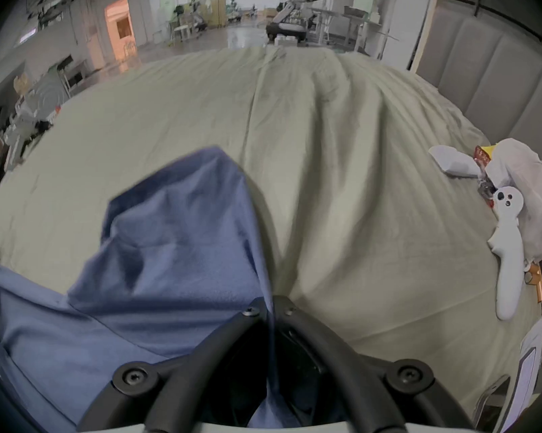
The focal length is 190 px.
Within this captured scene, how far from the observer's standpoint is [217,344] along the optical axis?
6.0 centimetres

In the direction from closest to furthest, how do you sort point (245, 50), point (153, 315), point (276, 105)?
1. point (153, 315)
2. point (276, 105)
3. point (245, 50)

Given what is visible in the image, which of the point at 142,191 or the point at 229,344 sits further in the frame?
the point at 142,191

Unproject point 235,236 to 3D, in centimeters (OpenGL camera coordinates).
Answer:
(-2.6, -1.5, -14.1)

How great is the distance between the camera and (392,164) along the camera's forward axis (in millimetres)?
183

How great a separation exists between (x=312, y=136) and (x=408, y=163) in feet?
0.399

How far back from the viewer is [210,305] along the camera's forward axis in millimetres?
119

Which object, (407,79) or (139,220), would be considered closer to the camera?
(139,220)

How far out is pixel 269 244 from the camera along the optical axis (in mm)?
137

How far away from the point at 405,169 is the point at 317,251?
15.2cm

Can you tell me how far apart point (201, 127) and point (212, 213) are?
0.130m

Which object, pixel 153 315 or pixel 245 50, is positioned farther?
pixel 245 50

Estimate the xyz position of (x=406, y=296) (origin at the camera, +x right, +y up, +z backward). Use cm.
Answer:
(10.6, -6.3, -11.7)

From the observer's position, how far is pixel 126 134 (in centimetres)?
21.8

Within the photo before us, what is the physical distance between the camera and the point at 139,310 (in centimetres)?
11.4

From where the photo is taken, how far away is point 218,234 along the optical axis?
0.144 m

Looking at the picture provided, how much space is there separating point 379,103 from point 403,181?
7.04 inches

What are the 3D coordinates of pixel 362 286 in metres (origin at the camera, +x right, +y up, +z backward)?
(0.065, -0.050, -0.120)

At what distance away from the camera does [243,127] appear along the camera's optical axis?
0.682 feet

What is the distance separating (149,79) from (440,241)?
650mm

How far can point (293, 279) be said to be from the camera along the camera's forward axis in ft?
0.409

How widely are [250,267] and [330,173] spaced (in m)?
0.111

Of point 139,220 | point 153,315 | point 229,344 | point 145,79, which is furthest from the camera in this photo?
point 145,79
